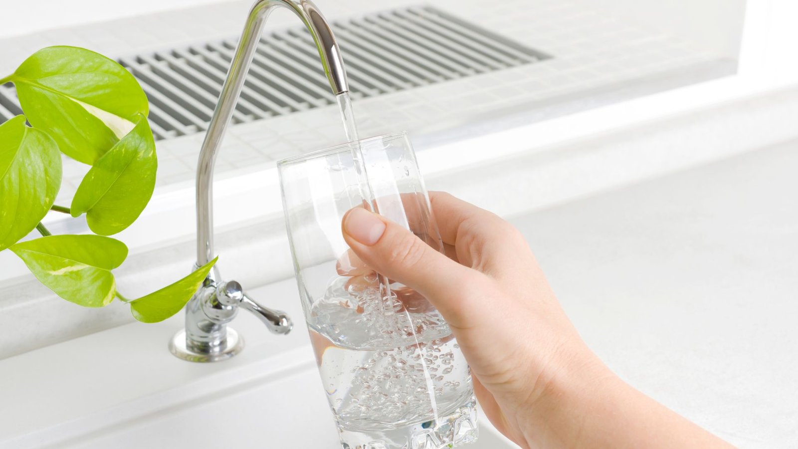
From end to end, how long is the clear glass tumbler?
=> 13.7 centimetres
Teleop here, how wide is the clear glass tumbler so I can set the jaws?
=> 6.7 centimetres
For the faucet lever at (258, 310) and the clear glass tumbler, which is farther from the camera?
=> the faucet lever
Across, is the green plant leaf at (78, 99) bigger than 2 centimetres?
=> yes
